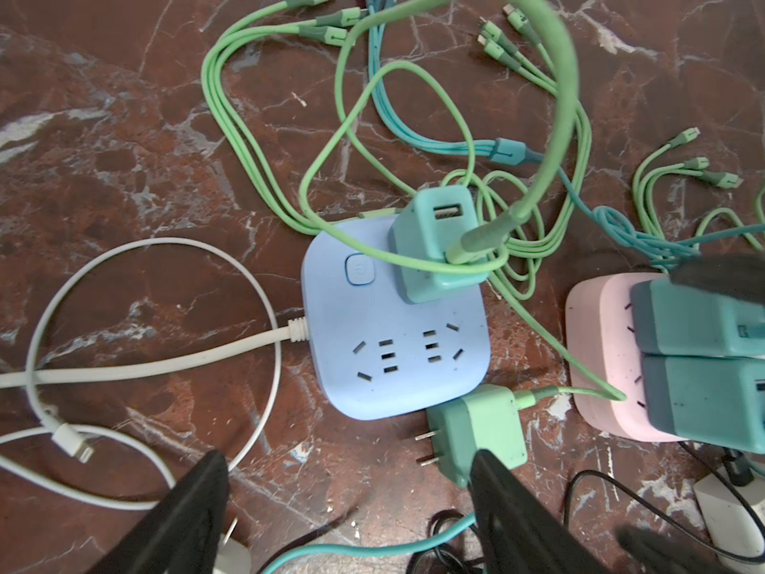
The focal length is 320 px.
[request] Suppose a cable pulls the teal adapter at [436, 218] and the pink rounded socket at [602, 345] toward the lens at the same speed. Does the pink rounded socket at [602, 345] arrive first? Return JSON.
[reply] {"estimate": "no"}
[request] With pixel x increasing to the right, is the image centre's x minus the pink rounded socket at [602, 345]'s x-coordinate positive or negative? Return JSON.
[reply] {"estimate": "negative"}
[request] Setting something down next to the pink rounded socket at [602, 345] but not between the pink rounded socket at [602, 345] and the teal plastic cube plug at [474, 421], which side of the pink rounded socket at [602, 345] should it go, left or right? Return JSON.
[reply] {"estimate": "right"}
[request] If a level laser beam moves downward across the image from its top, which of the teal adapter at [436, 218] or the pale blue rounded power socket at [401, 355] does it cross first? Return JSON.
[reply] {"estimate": "the teal adapter"}
